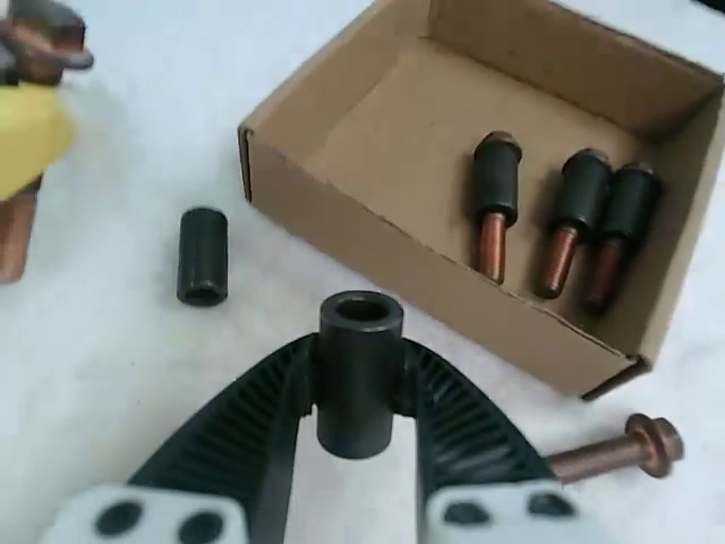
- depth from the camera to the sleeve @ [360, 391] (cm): 12
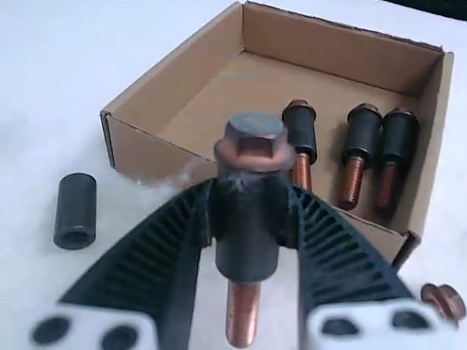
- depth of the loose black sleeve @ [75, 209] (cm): 20
